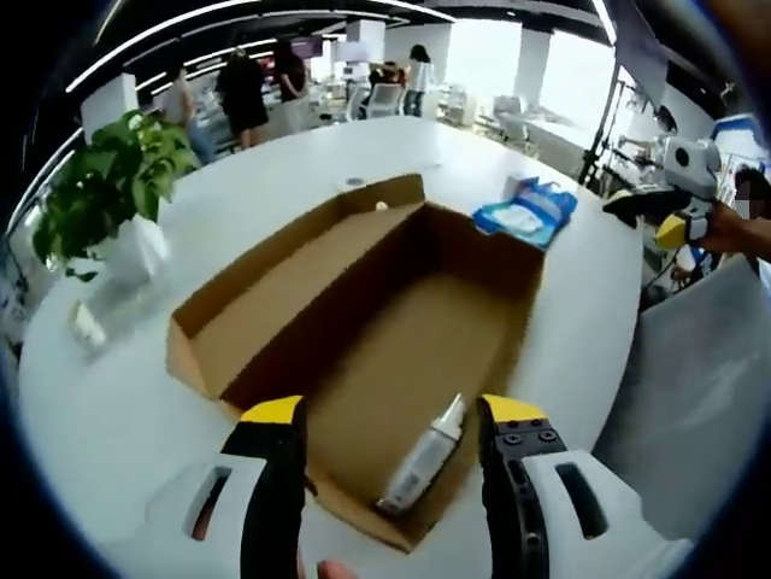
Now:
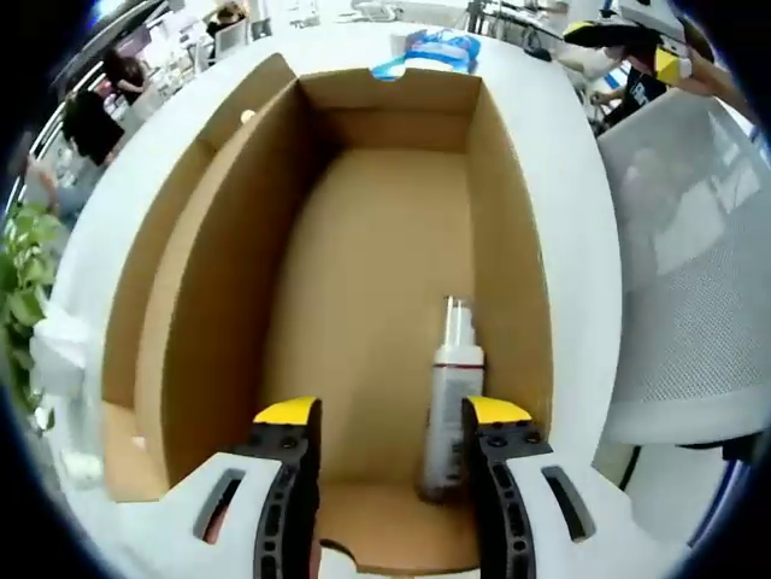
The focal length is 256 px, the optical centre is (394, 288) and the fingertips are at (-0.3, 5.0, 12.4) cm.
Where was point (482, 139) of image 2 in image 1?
[525, 299]
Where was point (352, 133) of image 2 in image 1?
[449, 258]
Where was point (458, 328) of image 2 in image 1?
[454, 412]
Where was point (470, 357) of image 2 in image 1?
[452, 432]
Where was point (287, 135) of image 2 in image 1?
[404, 242]
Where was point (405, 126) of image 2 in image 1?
[483, 268]
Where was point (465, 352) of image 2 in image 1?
[451, 428]
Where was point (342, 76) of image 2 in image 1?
[454, 216]
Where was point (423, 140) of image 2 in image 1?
[491, 283]
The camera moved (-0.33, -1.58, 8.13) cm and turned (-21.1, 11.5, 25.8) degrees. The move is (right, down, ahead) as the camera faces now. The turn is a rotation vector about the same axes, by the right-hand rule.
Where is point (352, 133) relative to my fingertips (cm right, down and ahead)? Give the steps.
Match in image 1: (449, 258)
Lens distortion: too large to triangulate
Depth ≈ 20.3 cm
Right of the camera ≈ -3.9 cm
Down from the camera ≈ -14.3 cm
Offset = (right, down, depth) - fingertips = (-3.9, -14.3, 20.3) - (-0.3, 5.0, 12.4) = (-3.6, -19.3, 7.9) cm
Between the fingers? no
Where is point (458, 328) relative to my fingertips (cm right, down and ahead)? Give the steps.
Match in image 1: (454, 412)
Lens distortion: too large to triangulate
Depth ≈ 14.9 cm
Right of the camera = (x - centre x) · depth / focal length = (458 - 394) · 14.9 / 256 = 3.7 cm
Down from the camera = (y - centre y) · depth / focal length = (328 - 288) · 14.9 / 256 = 2.3 cm
Offset = (right, down, depth) - fingertips = (3.7, 2.3, 14.9) - (-0.3, 5.0, 12.4) = (4.0, -2.7, 2.5) cm
Between the fingers? no
